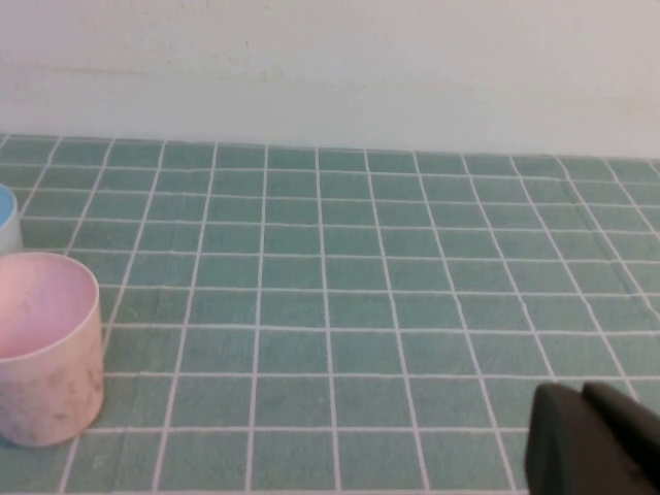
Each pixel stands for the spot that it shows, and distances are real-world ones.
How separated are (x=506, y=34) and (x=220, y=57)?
0.235 meters

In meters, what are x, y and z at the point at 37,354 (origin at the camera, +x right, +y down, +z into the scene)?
(-0.120, 0.042, 0.266)

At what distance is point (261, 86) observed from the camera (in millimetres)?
528

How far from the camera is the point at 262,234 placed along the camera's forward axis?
461 mm

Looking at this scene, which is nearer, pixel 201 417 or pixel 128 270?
pixel 201 417

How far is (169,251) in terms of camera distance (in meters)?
0.438

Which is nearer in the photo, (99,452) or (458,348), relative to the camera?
(99,452)

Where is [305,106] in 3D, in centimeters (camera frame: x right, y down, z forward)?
(-1.4, -13.0, 54.2)

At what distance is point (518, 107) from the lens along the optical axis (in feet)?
1.826

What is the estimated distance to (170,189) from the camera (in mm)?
495

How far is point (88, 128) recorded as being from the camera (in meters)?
0.541

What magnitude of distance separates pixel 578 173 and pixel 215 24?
33.9 cm

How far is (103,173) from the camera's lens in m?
0.503

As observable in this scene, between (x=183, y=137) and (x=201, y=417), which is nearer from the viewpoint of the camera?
(x=201, y=417)

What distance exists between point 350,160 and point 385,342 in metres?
0.213

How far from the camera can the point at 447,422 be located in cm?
34.9

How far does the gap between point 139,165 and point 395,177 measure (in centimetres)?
21.4

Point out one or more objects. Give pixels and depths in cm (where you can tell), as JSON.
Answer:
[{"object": "light blue cup", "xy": [5, 219]}, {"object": "pink cup", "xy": [44, 350], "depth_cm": 26.8}]
